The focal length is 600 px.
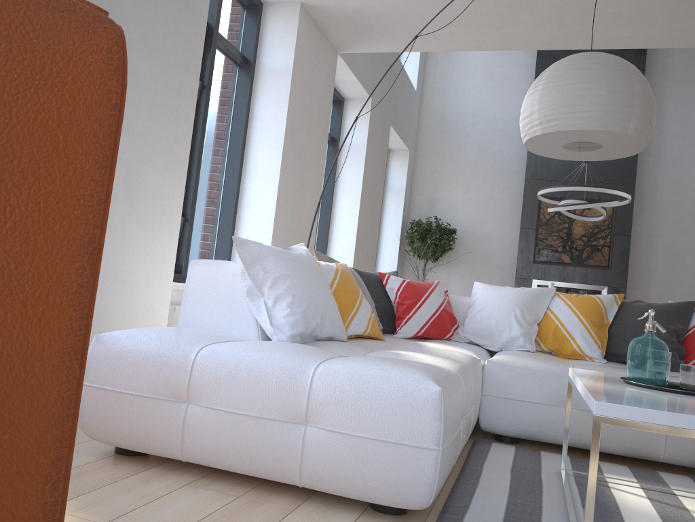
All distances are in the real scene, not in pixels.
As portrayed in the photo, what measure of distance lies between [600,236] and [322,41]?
16.9ft

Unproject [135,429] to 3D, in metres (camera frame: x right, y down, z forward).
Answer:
(-0.70, 0.55, 1.98)

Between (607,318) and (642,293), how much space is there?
578cm

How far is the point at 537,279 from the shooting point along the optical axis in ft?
28.6

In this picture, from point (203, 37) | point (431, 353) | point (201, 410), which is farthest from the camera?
point (203, 37)

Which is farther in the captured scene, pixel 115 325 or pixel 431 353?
pixel 115 325

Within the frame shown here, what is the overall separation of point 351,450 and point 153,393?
0.69 metres

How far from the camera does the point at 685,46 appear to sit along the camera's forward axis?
497 centimetres

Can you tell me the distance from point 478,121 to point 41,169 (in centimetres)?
969

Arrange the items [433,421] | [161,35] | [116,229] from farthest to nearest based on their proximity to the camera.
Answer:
1. [161,35]
2. [116,229]
3. [433,421]

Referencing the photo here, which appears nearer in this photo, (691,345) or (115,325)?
(115,325)

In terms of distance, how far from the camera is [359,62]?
6.57 m

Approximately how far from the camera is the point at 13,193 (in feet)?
1.08

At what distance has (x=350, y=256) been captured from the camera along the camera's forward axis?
7.04m

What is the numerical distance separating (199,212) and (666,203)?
6970 mm

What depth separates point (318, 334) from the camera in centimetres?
251

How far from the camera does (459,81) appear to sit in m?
9.66

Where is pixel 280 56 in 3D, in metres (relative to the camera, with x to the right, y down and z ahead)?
(-0.55, -1.68, 4.96)

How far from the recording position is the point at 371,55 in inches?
275

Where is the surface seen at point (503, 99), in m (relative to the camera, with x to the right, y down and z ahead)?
(2.44, -2.53, 9.43)

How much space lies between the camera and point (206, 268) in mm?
2552

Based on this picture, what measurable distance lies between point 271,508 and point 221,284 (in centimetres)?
104
